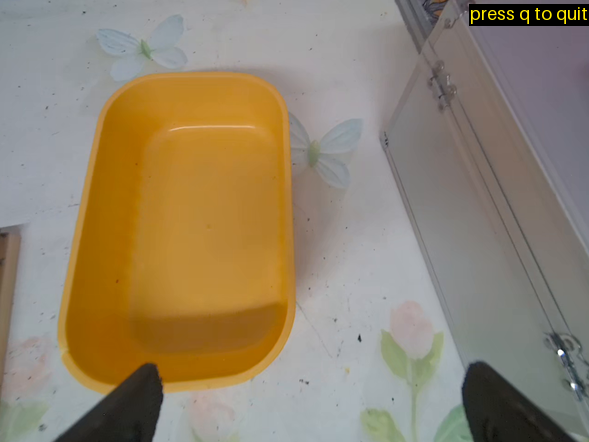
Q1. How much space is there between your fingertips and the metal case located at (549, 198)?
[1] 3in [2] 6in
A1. [2] 6in

